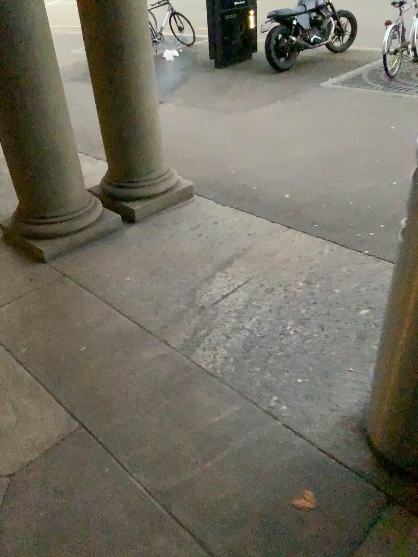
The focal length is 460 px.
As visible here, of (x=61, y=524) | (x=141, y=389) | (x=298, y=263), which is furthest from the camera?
(x=298, y=263)

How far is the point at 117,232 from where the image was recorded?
3.09 meters

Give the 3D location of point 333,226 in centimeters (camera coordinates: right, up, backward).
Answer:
(82, 30, -303)

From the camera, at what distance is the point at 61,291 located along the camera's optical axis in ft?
8.33

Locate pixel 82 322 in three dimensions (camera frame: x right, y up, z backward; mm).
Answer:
(-620, -245, -2293)

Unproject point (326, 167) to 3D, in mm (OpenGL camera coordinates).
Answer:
(996, 883, -3893)

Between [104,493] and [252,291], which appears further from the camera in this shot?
[252,291]

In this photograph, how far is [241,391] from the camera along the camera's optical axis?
1861 millimetres

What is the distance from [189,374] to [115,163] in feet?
5.93

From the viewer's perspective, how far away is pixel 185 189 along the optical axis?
345 centimetres

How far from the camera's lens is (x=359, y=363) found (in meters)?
1.96

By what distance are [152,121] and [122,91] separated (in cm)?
30

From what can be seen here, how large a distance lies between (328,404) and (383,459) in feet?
0.97

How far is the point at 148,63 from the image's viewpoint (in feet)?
9.69

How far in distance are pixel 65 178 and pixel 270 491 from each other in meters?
2.09

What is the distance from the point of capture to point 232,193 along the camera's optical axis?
11.6 ft

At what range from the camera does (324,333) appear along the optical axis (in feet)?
7.00

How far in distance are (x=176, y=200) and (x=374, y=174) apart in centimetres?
162

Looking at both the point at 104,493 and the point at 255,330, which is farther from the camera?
the point at 255,330

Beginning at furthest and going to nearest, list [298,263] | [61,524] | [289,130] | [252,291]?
[289,130] → [298,263] → [252,291] → [61,524]

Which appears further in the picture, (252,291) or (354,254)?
(354,254)

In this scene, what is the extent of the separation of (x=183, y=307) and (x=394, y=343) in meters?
1.20

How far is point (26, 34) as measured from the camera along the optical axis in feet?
7.76
